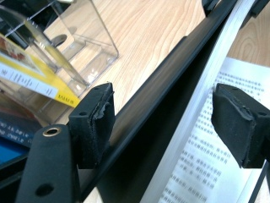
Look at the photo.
<question>what is distance between the point at x=234, y=15 and the point at x=111, y=18
Answer in centimetres. Reply in plain English.</question>
<answer>I get 34.2 centimeters.</answer>
<question>Say the depth of the point at x=234, y=15. Answer in centimetres. Reply in plain English.</question>
<answer>12.8 centimeters from the camera.</answer>
<question>Find the depth of the point at x=205, y=129. Answer in centimetres. Reply in plain English.</question>
<answer>Close to 17.6 centimeters.</answer>
<question>Tell me the distance between the camera and the point at x=111, y=18. Answer in centimetres. Reply in plain English.</question>
<answer>Looks like 42.1 centimeters.</answer>
<question>Calculate the distance from the point at x=112, y=48 to the point at x=6, y=175. Answer in centimetres. Reply in plain English.</question>
<answer>Roughly 28.1 centimeters.</answer>
